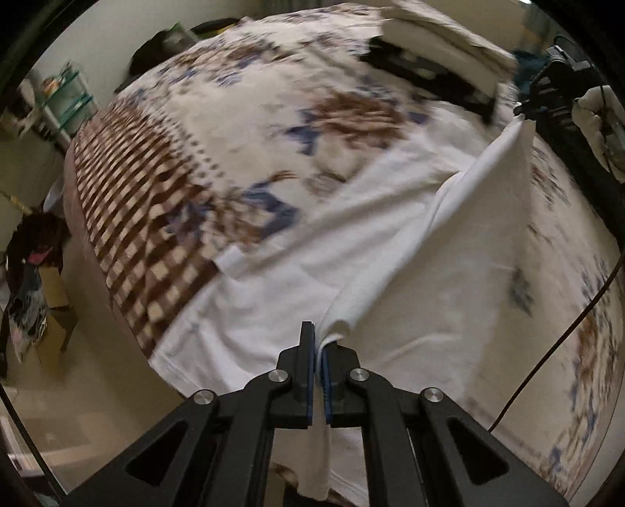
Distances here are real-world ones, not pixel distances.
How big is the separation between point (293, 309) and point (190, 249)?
0.419ft

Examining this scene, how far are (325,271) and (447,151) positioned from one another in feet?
0.81

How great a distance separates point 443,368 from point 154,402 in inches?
32.67

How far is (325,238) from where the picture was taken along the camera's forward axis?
0.24 m

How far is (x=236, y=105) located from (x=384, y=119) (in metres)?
0.23

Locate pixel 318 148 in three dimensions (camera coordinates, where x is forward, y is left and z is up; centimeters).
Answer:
(27.1, -0.5, 14.3)

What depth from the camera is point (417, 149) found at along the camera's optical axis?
0.884 ft

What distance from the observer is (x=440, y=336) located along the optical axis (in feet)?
0.64

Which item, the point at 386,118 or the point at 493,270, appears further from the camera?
the point at 386,118

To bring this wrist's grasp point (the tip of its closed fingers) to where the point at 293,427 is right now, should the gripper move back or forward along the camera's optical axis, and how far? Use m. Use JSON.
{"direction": "back", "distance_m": 0.067}

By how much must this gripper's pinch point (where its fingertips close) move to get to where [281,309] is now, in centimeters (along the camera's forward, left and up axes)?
(8.6, 3.1, -0.7)

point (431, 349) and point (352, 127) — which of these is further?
point (352, 127)

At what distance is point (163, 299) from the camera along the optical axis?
0.697ft

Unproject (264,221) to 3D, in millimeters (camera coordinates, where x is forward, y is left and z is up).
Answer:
(243, 53, 44)

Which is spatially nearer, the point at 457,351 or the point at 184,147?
the point at 457,351

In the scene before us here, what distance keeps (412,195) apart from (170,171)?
0.32m

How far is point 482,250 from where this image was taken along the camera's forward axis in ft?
0.69

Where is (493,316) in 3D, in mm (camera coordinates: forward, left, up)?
(198, -189, -56)

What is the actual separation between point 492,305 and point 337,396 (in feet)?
0.73

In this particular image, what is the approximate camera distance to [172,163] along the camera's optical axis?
27.3 centimetres

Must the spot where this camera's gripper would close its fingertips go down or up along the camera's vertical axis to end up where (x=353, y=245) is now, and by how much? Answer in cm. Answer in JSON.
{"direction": "up", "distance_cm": 5.3}

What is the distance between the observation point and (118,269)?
8.67 inches

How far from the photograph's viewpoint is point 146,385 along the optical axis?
57.5cm

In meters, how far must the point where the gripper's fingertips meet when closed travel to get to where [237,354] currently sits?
0.11

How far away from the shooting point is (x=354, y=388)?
7.3 centimetres
